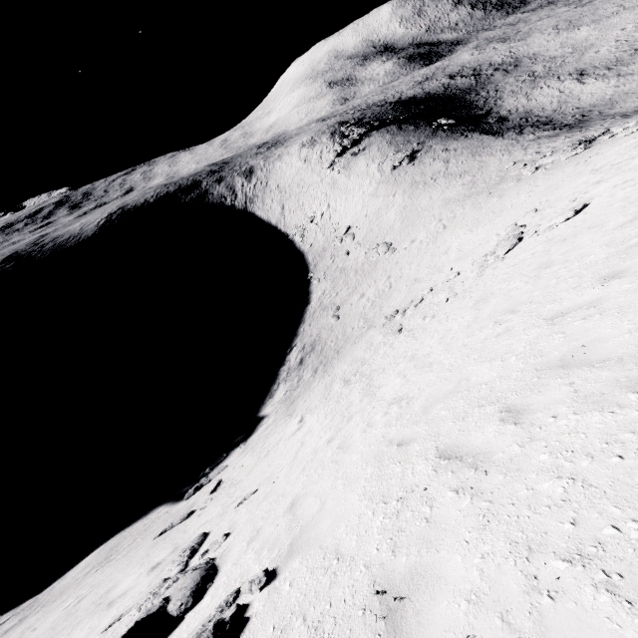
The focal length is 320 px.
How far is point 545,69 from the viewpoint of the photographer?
57.7m

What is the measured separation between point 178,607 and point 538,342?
8.87m

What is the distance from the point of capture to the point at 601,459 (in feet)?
9.83

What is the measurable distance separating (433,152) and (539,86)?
1011 inches

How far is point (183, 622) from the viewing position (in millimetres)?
5980

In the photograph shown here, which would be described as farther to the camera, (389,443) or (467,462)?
(389,443)

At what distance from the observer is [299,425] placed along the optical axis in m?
17.9

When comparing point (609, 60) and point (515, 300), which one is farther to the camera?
point (609, 60)

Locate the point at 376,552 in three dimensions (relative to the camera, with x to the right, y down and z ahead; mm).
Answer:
(749, 3054, 4168)

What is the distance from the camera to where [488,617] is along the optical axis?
2.48 metres

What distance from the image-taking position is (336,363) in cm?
2402

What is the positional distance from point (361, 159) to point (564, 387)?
55.6 m

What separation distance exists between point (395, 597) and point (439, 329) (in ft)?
41.0

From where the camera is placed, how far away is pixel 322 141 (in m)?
59.5

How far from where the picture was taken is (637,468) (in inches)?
105

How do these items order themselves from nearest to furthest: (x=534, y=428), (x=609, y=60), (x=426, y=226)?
1. (x=534, y=428)
2. (x=426, y=226)
3. (x=609, y=60)

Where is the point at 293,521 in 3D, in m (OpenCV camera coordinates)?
(-0.57, 4.54, 7.14)

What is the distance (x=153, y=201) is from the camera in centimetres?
6725

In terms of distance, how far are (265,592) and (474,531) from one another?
3719mm

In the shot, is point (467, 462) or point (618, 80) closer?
point (467, 462)

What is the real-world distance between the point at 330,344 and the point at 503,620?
26.3 m

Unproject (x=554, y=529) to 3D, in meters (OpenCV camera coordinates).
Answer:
(2.01, 1.80, 2.72)

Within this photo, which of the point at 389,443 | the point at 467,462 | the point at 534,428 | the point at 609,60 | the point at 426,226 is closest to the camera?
the point at 534,428
